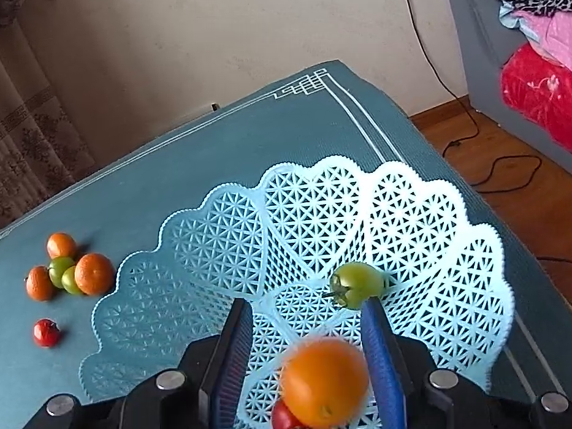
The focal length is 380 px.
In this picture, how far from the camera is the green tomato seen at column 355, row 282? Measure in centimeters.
20.1 cm.
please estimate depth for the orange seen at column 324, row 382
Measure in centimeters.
12.9 cm.
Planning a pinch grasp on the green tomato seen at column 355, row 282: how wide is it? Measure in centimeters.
3.1 cm.
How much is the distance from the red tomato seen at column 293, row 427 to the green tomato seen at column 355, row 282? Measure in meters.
0.086 m.
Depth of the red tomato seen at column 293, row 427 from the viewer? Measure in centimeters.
14.2 cm.
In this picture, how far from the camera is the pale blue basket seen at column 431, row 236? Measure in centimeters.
20.0 cm.
